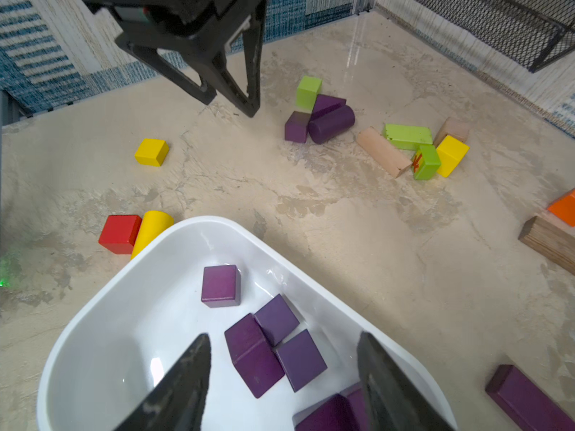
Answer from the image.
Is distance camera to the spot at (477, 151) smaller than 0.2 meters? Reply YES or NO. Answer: NO
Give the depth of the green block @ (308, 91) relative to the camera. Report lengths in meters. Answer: about 0.348 meters
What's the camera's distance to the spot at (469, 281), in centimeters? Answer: about 25.1 centimeters
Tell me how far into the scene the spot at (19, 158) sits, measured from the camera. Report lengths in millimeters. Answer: about 318 millimeters
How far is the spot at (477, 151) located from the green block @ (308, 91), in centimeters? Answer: about 24.6 centimeters
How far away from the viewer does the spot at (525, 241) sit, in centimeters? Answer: about 26.8 centimeters
